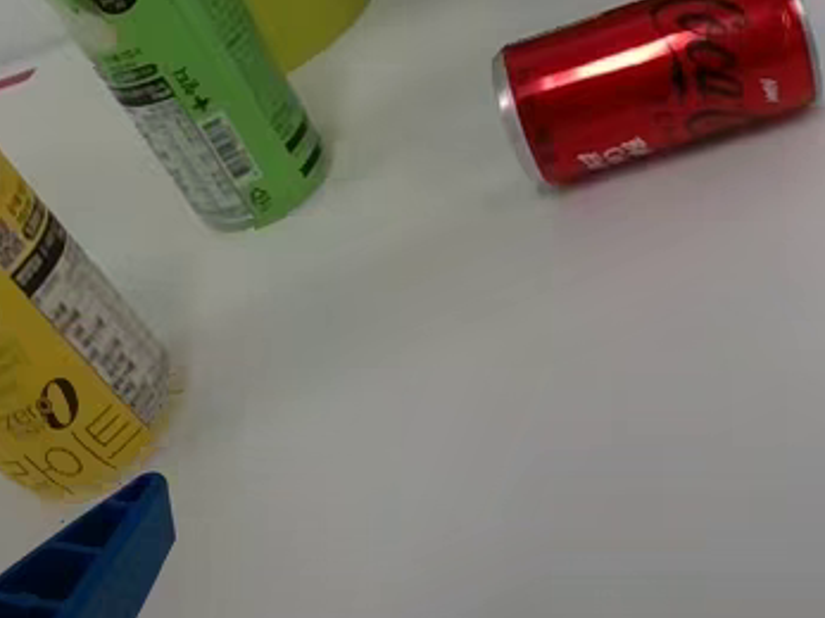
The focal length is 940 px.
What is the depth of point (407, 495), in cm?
25.9
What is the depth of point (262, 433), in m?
0.298
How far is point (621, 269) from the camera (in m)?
0.300
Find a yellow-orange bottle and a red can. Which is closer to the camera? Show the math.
Yellow-orange bottle: pixel (43, 364), depth ≈ 27.4 cm
Red can: pixel (712, 58), depth ≈ 30.3 cm
Depths: 27.4 < 30.3
Answer: yellow-orange bottle
